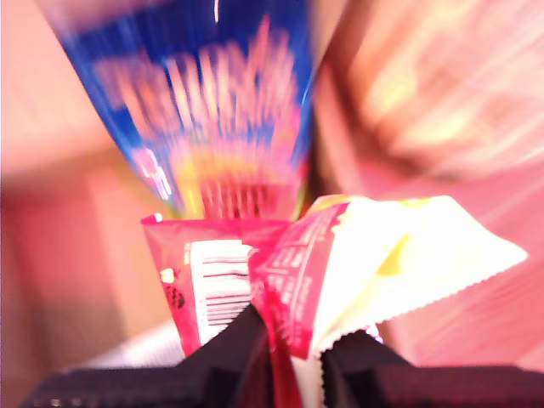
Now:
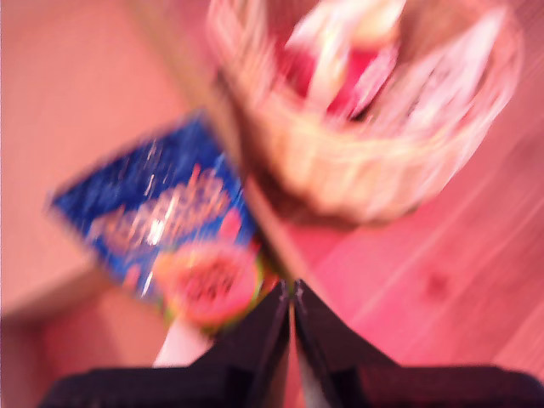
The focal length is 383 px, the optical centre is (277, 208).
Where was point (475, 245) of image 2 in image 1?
out of view
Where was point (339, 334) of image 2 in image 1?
on the gripper
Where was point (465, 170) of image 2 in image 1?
out of view
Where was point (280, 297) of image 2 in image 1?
on the gripper
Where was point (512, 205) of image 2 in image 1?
out of view
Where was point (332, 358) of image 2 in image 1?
on the gripper
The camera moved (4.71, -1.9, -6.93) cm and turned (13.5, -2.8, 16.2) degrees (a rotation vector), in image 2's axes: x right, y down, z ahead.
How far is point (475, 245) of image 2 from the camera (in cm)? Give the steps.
In image 1: out of view, so can't triangulate
Estimated depth ≈ 32.1 cm
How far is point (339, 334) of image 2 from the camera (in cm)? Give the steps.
In image 1: it moves with the camera, so can't triangulate
Estimated depth ≈ 9.2 cm
